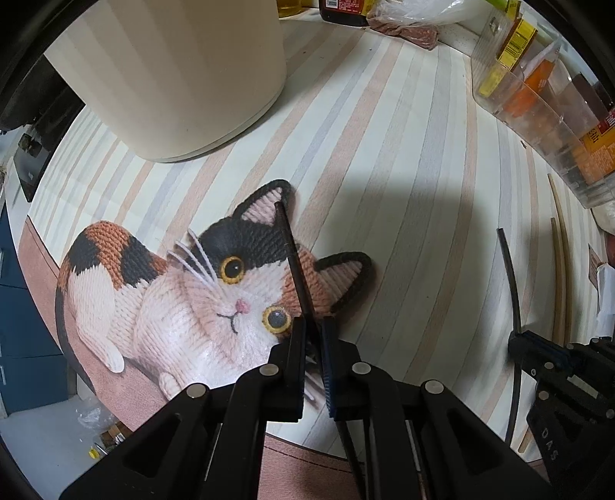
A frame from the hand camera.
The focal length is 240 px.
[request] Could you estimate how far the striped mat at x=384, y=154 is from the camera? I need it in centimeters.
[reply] 14.7 cm.
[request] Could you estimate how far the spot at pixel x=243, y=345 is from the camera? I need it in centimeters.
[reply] 12.5 cm.
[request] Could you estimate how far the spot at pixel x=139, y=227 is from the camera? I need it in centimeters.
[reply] 13.9 cm.
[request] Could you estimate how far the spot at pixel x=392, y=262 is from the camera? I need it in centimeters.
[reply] 13.6 cm.
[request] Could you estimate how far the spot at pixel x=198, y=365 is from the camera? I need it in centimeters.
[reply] 12.2 cm.
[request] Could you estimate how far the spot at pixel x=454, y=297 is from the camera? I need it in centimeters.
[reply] 13.2 cm.
